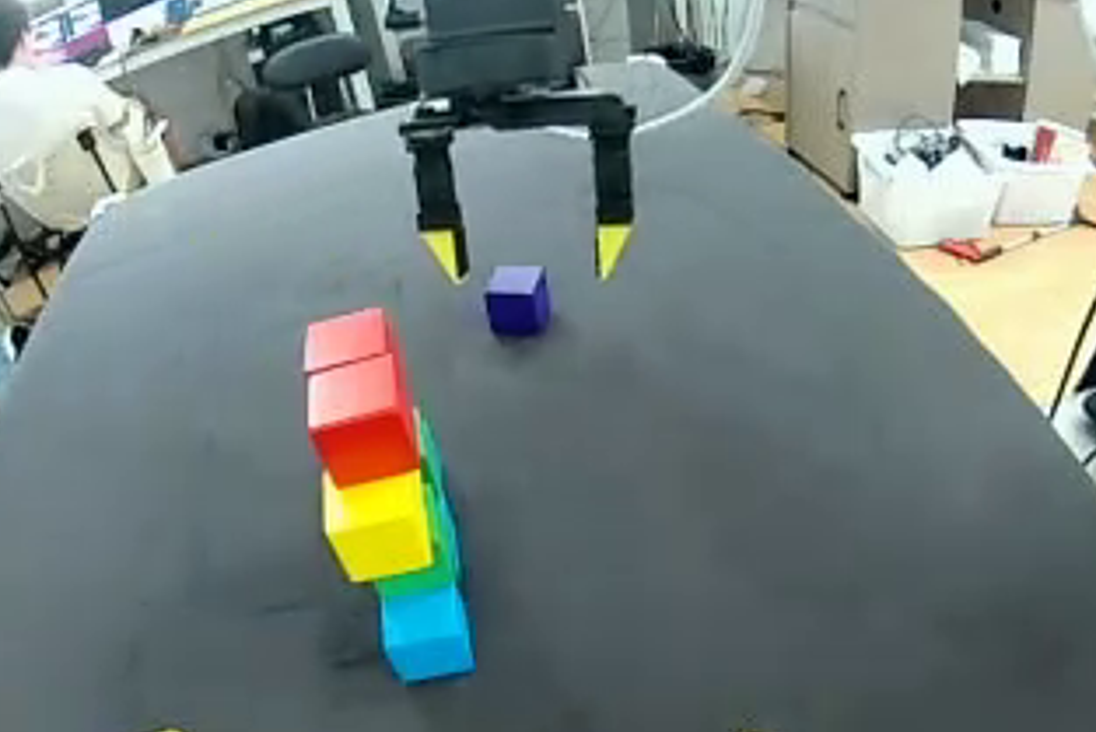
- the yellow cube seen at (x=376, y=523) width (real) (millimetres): 34
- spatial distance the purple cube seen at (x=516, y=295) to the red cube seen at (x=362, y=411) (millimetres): 209
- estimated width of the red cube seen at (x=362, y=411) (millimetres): 33
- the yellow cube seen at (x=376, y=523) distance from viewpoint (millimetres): 244
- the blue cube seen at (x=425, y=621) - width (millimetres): 34
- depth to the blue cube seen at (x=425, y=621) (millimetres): 280
